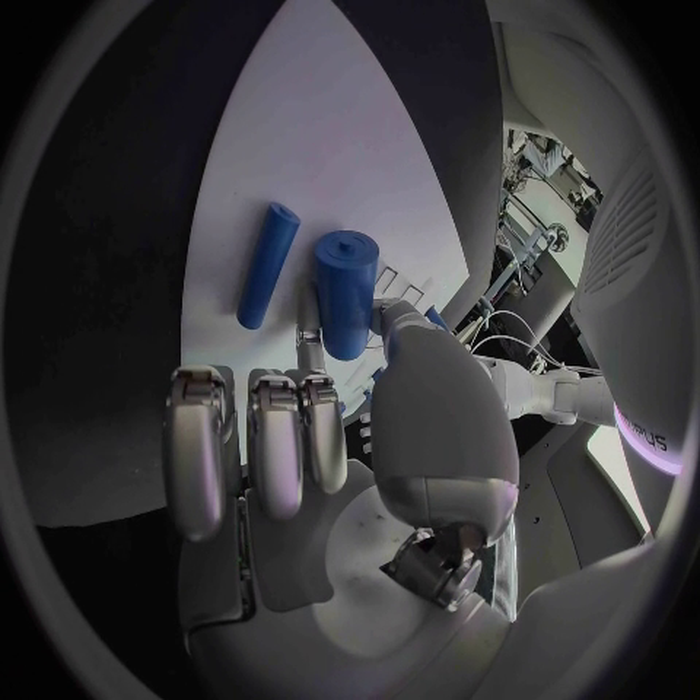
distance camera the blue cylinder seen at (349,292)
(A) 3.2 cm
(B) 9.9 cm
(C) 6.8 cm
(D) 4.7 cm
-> B
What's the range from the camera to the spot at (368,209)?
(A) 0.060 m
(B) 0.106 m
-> B
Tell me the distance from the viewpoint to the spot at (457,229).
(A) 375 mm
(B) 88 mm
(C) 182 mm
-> C
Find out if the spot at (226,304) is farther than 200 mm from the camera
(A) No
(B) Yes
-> A
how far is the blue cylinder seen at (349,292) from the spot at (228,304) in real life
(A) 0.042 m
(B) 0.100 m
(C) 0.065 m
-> C
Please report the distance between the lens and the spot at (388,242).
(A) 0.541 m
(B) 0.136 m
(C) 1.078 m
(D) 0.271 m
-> B
